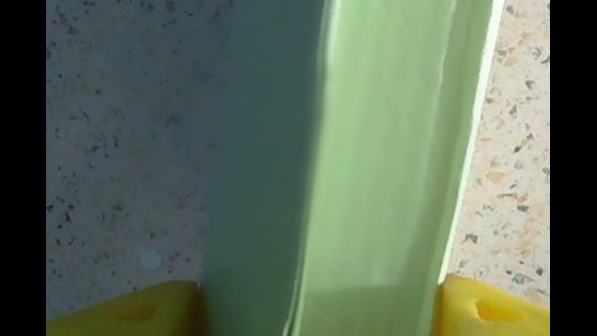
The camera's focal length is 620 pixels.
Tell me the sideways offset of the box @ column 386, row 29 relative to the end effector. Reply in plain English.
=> The horizontal offset in the image from the tool tip to the box @ column 386, row 29 is 1 cm right.
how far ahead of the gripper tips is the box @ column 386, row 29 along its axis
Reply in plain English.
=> The approach depth from the fingertips to the box @ column 386, row 29 is about 1 cm.
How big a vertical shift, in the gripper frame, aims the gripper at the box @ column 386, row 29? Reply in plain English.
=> To bring the jaws onto the box @ column 386, row 29 vertically in the wrist view, the gripper should travel 4 cm up.
